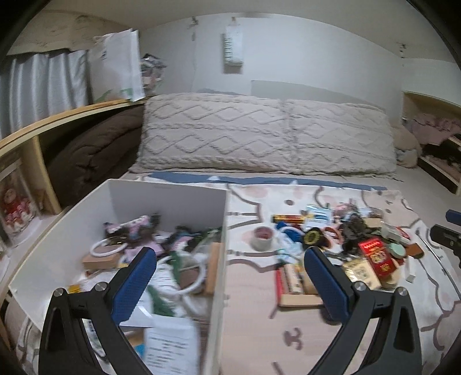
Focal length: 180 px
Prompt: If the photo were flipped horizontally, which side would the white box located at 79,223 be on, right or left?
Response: right

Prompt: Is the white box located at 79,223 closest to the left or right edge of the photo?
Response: left

